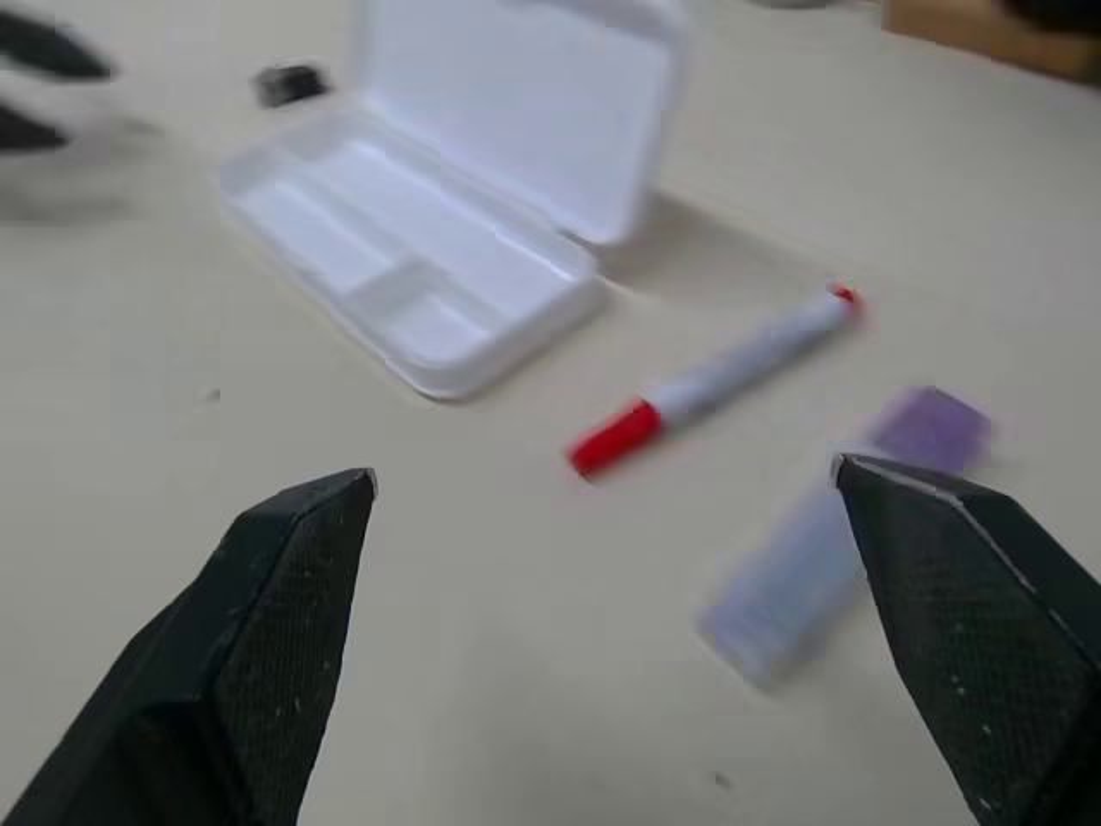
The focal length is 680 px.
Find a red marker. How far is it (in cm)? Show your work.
Pixel: (706, 388)
Edges: (706, 363), (726, 401)
Apparent size = √((726 - 706)² + (401 - 363)²) = 43 px
Physical size ≈ 1.5 cm
Depth = focal length × physical size / apparent size = 680 × 1.5 / 43 = 23.7 cm
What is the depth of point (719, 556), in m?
0.201
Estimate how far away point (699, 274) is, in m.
0.278
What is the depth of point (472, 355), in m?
0.245
